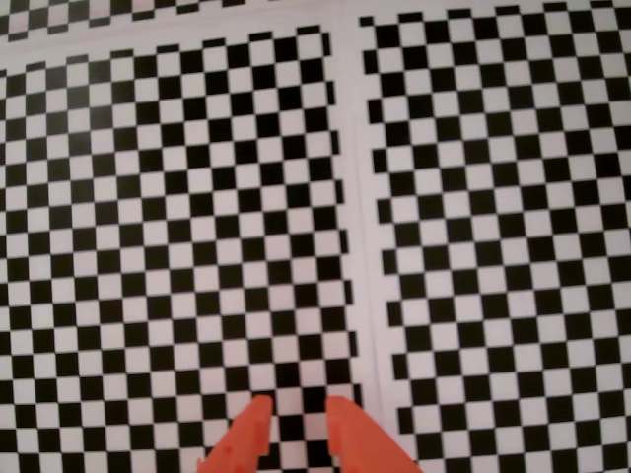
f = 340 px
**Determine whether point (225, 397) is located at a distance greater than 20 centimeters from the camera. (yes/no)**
No

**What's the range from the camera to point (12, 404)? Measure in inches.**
Approximately 3.2 inches

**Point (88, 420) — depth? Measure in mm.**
Approximately 82 millimeters

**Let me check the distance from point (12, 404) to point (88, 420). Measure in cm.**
Approximately 2.0 centimeters

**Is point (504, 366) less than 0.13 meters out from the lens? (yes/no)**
Yes

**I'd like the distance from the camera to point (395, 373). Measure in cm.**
Approximately 8.1 centimeters

